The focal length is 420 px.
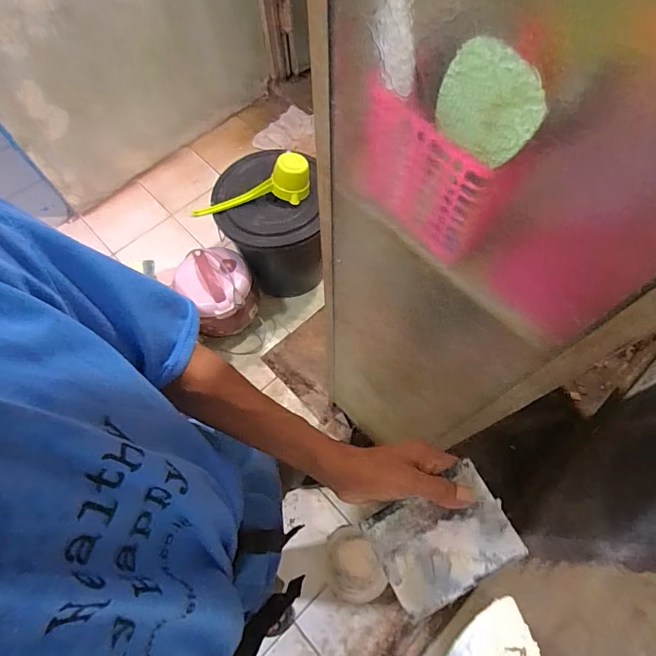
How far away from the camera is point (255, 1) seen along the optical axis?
2.257m

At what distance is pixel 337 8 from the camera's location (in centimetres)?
32.0

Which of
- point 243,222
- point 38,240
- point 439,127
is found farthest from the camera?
point 243,222

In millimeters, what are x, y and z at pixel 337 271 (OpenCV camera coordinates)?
(15, -86, 638)

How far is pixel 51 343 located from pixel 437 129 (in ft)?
0.987

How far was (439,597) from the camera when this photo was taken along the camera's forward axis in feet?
1.202

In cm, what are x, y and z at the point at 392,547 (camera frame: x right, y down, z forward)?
(5.8, 19.9, 38.2)

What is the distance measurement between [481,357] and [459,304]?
0.079 meters

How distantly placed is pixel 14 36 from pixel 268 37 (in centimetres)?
130.4

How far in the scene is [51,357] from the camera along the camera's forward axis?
9.56 inches

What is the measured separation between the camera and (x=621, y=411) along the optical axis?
1.152m

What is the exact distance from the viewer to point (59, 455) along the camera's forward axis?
0.217 metres

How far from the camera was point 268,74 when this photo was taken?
91.06 inches

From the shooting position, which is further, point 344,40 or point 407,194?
point 407,194

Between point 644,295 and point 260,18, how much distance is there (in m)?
2.657

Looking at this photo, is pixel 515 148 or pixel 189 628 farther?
pixel 189 628

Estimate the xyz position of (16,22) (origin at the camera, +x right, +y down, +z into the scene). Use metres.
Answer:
(-1.041, -1.021, 1.407)

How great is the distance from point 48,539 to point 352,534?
1.231m

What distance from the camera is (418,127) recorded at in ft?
1.102

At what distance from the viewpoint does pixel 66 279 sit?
287mm

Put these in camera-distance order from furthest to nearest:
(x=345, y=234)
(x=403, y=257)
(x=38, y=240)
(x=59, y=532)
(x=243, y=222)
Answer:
(x=243, y=222) > (x=345, y=234) > (x=403, y=257) > (x=38, y=240) > (x=59, y=532)

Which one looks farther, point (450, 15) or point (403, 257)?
point (403, 257)

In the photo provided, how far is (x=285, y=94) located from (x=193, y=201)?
852 mm
